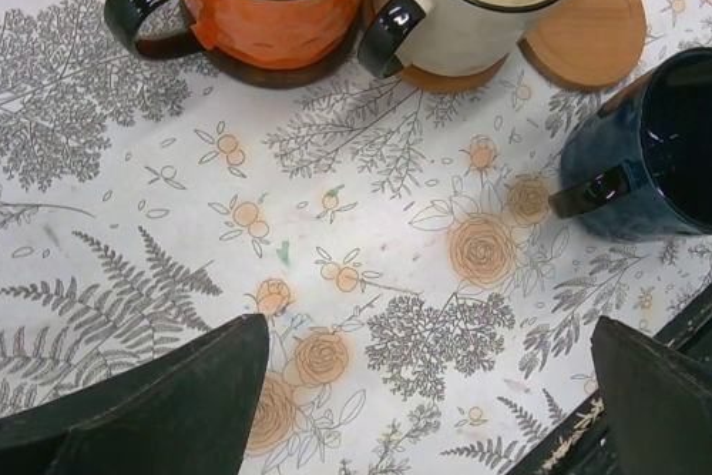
How far do the arm's fingertips sit from the wood coaster near (x=584, y=47) (centimeters)? Roughly is fine. Just the number.
26

Which do the jaws come closer to, the dark blue cup near (x=669, y=161) or the orange cup near (x=242, y=0)?
orange cup

